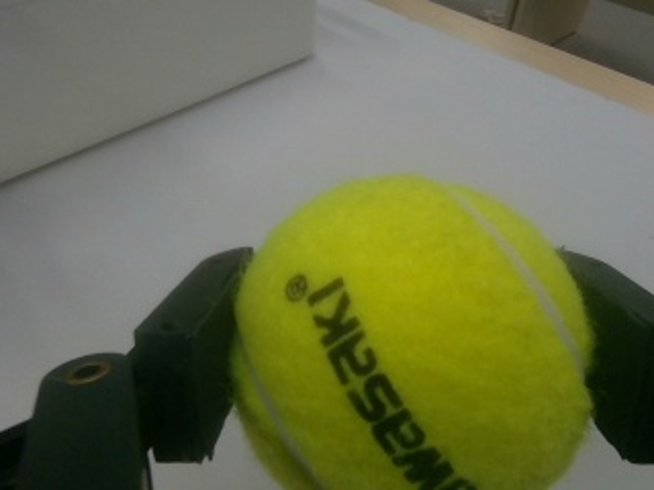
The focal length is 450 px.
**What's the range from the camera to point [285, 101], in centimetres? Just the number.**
33.2

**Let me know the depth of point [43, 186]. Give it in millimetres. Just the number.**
275

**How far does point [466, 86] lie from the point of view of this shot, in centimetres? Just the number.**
34.3

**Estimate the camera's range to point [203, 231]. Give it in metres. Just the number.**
0.249

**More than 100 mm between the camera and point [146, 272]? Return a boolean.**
true

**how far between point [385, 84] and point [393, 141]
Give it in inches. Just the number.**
2.9

